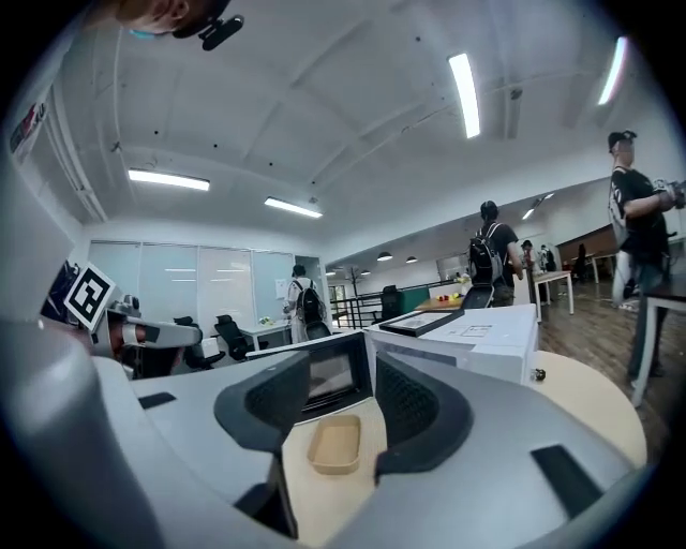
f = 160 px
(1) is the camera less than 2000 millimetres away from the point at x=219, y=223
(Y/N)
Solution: N
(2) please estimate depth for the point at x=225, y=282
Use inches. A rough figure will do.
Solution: 114
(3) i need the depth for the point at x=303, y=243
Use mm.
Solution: 4711
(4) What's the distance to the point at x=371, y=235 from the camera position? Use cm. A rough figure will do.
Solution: 393
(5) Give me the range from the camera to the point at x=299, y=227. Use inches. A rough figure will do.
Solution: 185
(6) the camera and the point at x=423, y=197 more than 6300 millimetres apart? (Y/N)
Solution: N
